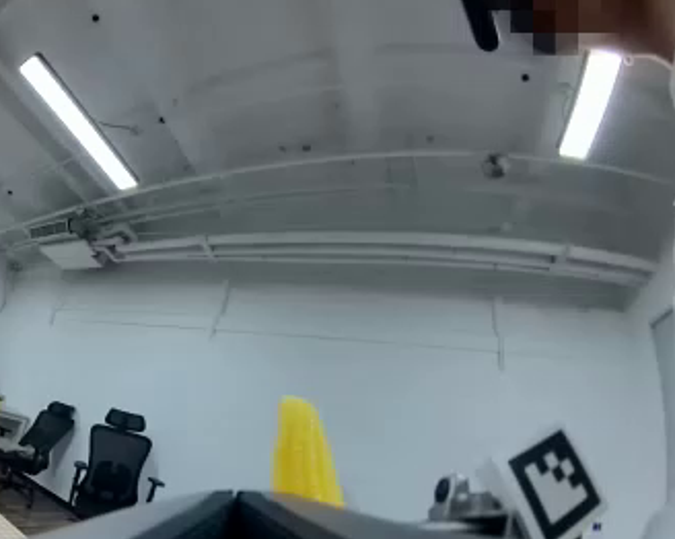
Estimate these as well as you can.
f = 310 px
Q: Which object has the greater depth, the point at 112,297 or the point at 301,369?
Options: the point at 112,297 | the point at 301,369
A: the point at 112,297
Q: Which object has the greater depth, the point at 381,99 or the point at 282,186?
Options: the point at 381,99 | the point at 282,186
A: the point at 282,186
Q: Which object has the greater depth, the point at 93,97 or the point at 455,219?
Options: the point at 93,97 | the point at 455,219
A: the point at 455,219
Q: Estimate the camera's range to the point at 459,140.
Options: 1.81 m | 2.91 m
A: 2.91 m
